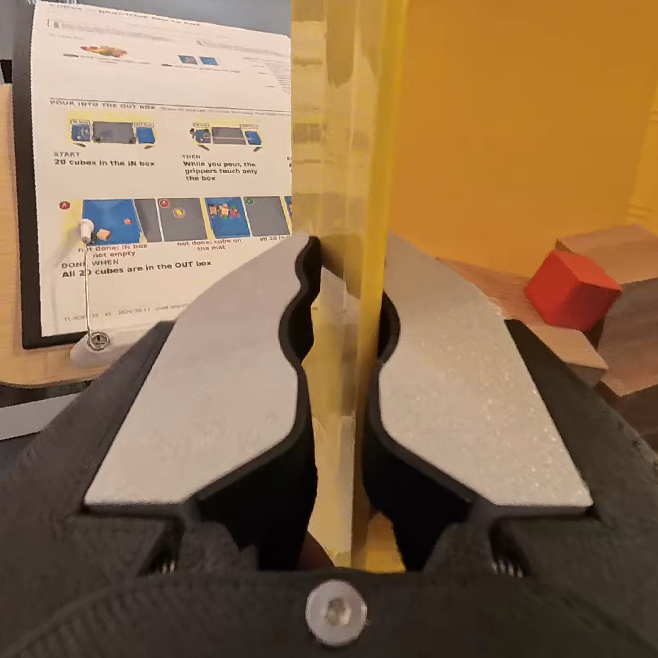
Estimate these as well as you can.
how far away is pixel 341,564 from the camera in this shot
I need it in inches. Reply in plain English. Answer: About 5.3 inches from the camera.
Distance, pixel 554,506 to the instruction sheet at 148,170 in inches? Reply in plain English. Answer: Just about 14.5 inches.
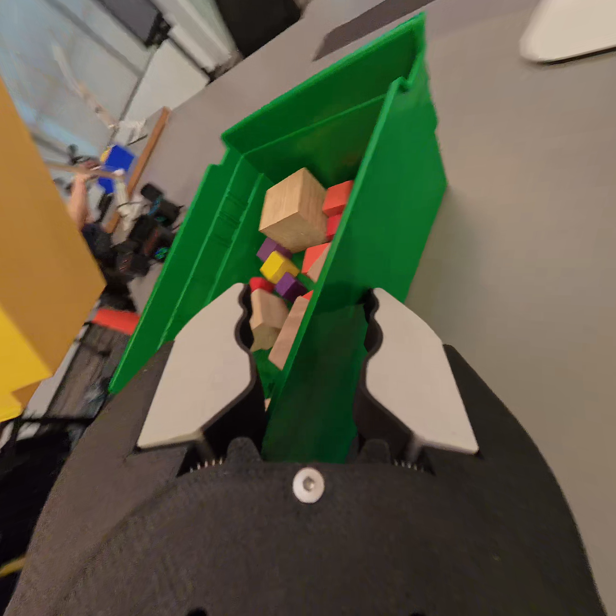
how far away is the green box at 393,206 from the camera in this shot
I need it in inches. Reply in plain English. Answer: About 5.5 inches from the camera.
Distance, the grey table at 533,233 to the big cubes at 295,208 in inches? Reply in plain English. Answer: Just about 6.2 inches.
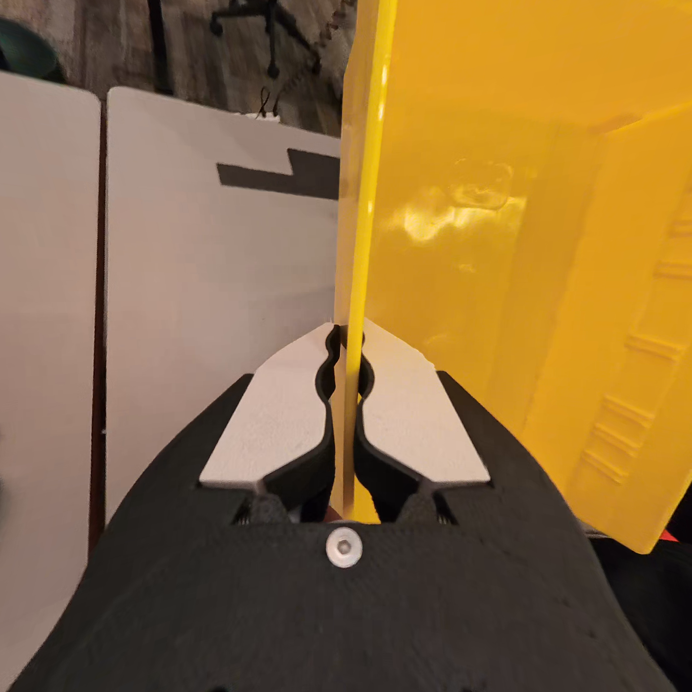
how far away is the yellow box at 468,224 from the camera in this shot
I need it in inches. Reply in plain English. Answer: About 7.4 inches from the camera.
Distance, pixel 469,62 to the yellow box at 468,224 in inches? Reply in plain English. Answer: Just about 3.1 inches.
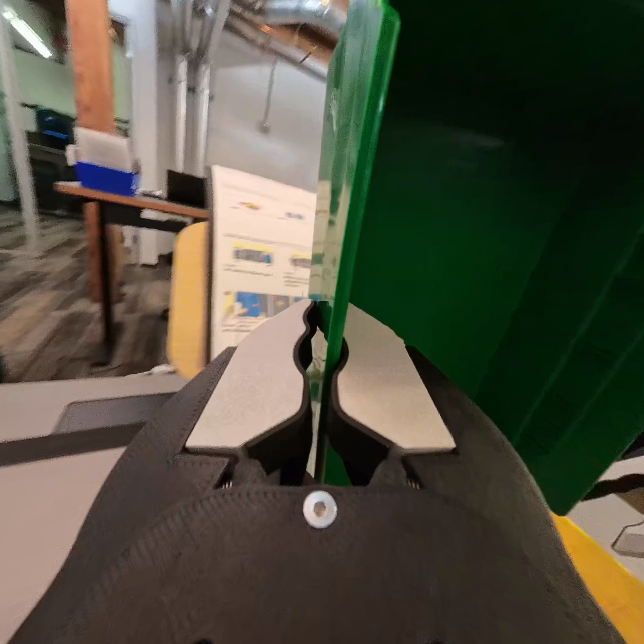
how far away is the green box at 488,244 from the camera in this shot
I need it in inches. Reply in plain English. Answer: About 7.6 inches from the camera.
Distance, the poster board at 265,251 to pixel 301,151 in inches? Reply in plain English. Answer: Just about 183.6 inches.
